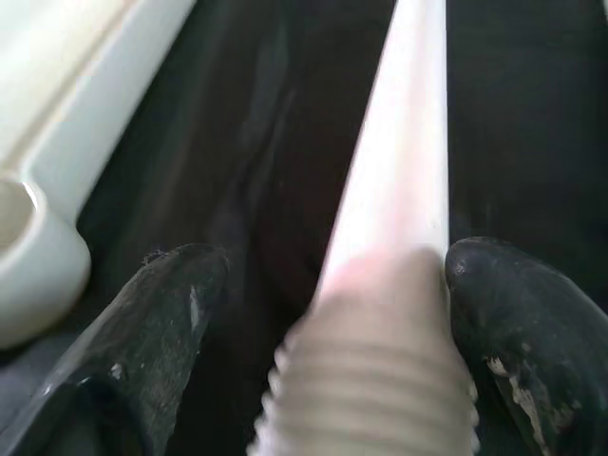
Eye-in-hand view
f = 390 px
Compute the depth of the spot at pixel x=188, y=166 in camera coordinates. Report lengths in inches. Tell me briefly.
About 6.3in from the camera.

From the camera's point of view, is the spot at pixel x=427, y=136 or the spot at pixel x=289, y=182 farther away? Answer in a sentence.
My answer is the spot at pixel x=289, y=182.

If I'm looking through this camera, how far away is the spot at pixel x=533, y=284? Report lengths in inches. Tell me briefly.
Looks like 2.7in.

How much is the distance from the spot at pixel x=533, y=284 to the spot at pixel x=188, y=166? Report lengths in inches. Tell me briefly.
Roughly 5.3in.

Estimate the true distance between the spot at pixel x=380, y=186 and the spot at pixel x=427, y=136. Report lengths in inches. Answer in a sentence.
The distance is about 1.3in.

Between the spot at pixel x=289, y=182 and the spot at pixel x=389, y=142, what's the distance? Report lengths in inches. Tell me briefly.
roughly 1.7in

What's the depth to the spot at pixel x=27, y=351? Report lengths in inches. Answer in a sentence.
Its depth is about 4.7in.

Find the depth of the spot at pixel x=389, y=142. Report lengths in inches. Tell me briefly.
Roughly 5.1in from the viewpoint.

